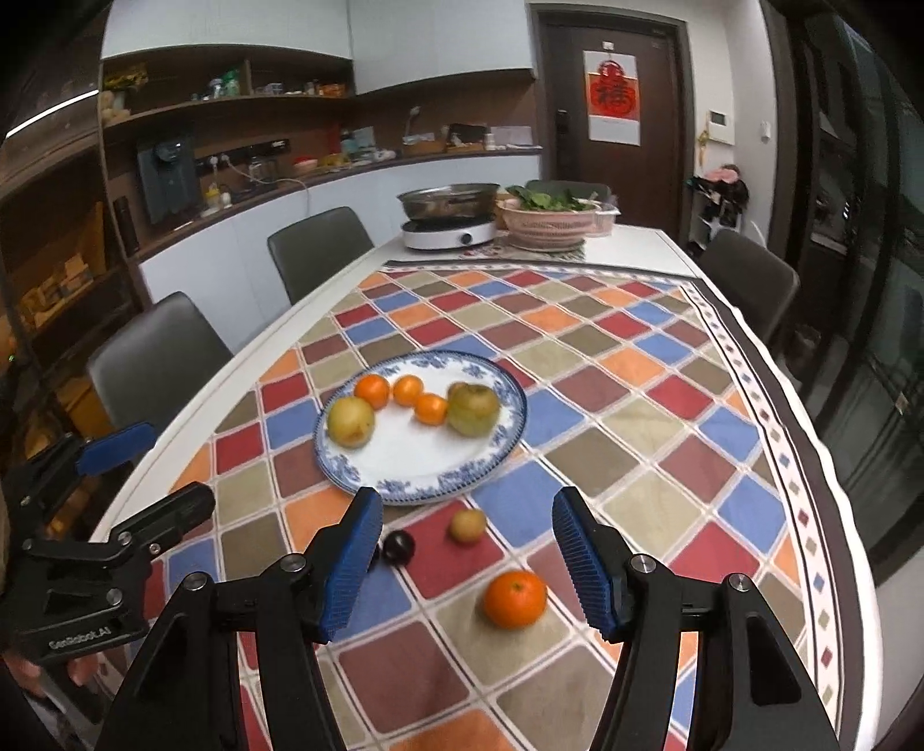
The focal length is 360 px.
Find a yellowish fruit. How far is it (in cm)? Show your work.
Position in the image: (351, 418)
Endpoints: (345, 447), (355, 397)
Span in the image = sqrt((355 - 345)^2 + (447 - 397)^2) = 51 px
Physical span: about 4.8 cm
Depth = focal length * physical span / span in the image = 360 * 4.8 / 51 = 33.9 cm
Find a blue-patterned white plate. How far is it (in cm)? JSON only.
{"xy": [415, 463], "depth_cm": 31.6}
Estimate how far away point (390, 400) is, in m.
0.39
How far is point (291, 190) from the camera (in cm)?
111.2
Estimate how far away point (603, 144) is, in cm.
171.5
